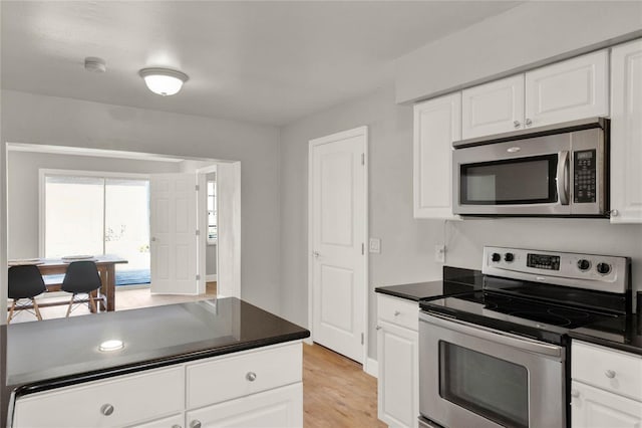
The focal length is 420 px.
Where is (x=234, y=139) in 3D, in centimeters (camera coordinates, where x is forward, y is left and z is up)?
(472, 97, 84)

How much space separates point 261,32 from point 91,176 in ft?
20.2

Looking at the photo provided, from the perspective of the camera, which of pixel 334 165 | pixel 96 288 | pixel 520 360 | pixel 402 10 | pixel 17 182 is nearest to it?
pixel 520 360

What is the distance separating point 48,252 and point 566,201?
799cm

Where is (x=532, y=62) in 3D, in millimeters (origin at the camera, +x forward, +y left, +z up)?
(2029, -1017, 727)

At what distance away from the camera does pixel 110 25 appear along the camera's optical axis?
91.6 inches

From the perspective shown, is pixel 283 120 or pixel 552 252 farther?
pixel 283 120

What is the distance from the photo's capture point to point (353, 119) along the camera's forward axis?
3.83m

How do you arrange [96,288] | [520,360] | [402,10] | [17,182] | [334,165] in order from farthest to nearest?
[17,182] > [96,288] > [334,165] > [402,10] > [520,360]

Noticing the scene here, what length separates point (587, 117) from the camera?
6.04ft

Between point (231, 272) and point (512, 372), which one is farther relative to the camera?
point (231, 272)

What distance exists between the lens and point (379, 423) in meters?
2.72

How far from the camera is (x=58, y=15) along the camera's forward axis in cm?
221

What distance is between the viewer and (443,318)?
213cm

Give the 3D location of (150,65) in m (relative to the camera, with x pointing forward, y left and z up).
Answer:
(2.96, 1.20, 1.04)

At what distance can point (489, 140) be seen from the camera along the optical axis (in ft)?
7.30

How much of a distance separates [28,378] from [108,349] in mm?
255

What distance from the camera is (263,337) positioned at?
1544mm

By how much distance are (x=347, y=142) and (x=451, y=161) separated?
1566 mm

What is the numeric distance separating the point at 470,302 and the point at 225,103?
2.89 meters

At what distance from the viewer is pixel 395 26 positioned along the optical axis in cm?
235

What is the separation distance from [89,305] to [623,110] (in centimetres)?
623

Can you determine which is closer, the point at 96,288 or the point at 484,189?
the point at 484,189
